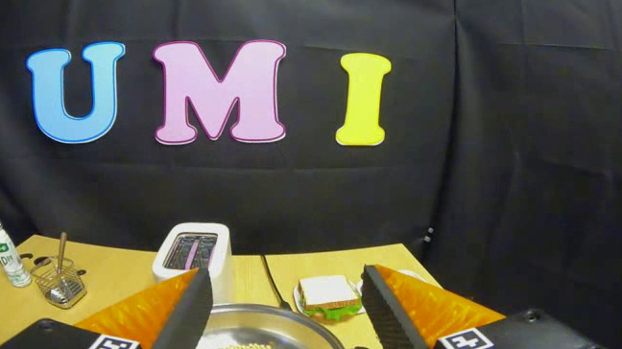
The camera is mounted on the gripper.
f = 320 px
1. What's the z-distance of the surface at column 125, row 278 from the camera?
Approximately 65.1 centimetres.
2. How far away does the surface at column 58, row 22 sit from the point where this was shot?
Approximately 59.2 centimetres.
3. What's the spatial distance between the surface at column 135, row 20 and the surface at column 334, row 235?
Approximately 102.4 centimetres.
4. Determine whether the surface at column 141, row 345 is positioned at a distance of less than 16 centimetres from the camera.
Yes.
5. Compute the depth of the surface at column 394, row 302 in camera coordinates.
Approximately 11.0 centimetres.
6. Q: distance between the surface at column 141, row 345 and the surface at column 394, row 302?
Approximately 9.1 centimetres.
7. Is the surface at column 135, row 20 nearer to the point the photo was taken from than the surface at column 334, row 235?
Yes.
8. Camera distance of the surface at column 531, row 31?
Approximately 74.5 centimetres.
